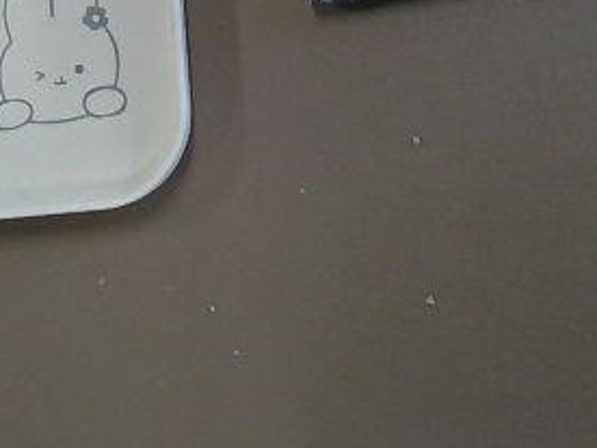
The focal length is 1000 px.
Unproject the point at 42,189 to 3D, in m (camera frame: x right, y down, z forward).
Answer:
(-0.100, -0.014, 0.387)

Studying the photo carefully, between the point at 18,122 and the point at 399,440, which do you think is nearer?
the point at 399,440

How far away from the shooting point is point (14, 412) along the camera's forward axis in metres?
0.393

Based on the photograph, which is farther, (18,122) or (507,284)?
(18,122)

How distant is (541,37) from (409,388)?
0.127m

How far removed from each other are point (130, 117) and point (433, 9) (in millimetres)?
120

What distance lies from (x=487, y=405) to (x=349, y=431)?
0.049 metres

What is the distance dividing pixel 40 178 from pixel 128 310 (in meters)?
0.063

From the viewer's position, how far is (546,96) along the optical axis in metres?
0.336

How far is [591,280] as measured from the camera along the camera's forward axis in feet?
1.087

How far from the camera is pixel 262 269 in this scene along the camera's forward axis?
364 millimetres

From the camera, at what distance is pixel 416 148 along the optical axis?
1.142 ft

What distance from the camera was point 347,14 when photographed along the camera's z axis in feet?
1.167

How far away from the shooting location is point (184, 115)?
364 mm

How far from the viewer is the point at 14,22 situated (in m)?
0.393

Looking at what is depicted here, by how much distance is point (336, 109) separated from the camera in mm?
356

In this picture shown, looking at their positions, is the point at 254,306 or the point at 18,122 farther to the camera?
the point at 18,122

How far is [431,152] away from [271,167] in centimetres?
5.8

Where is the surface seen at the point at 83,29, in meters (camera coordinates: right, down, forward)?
(-0.084, -0.076, 0.384)

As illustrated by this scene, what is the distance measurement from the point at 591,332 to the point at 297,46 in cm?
14.1

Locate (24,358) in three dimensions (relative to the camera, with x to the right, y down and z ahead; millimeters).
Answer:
(-107, 52, 392)

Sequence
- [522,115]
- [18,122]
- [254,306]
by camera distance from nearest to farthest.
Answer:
1. [522,115]
2. [254,306]
3. [18,122]

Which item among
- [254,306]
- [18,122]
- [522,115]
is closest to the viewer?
[522,115]
